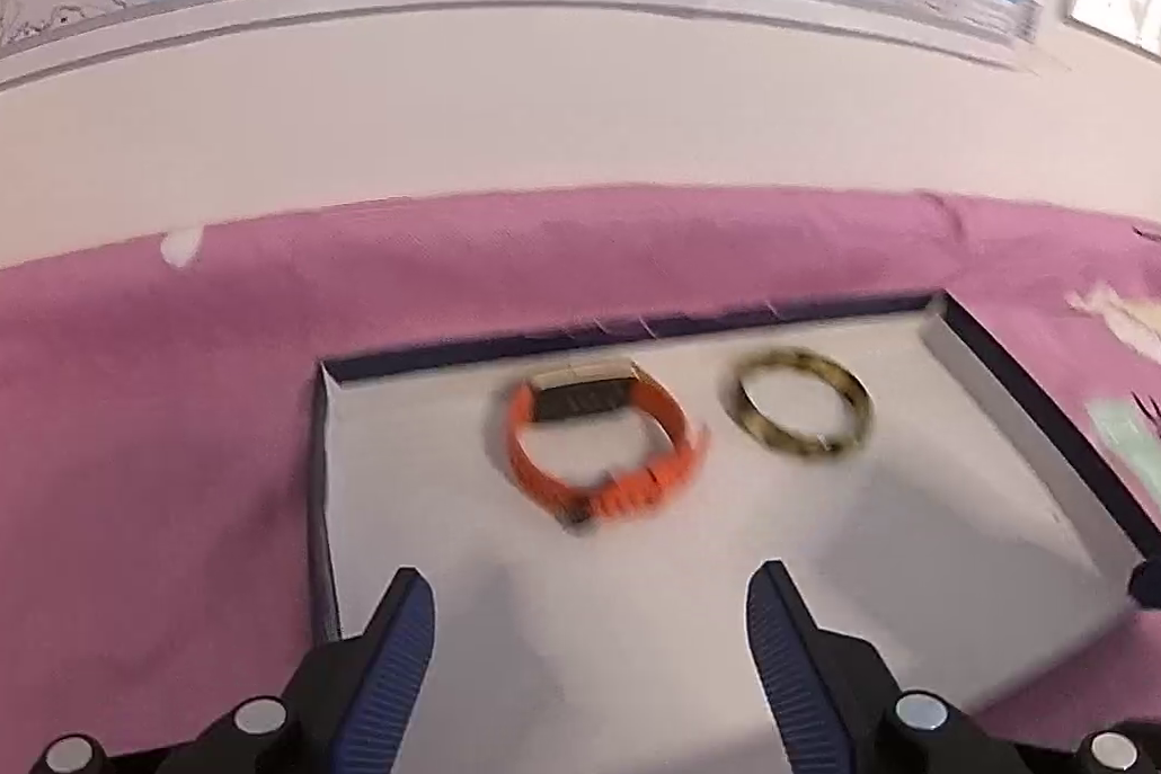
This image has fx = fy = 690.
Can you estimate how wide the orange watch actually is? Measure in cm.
6.9
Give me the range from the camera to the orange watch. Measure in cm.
26.1
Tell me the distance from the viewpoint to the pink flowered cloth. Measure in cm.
21.0
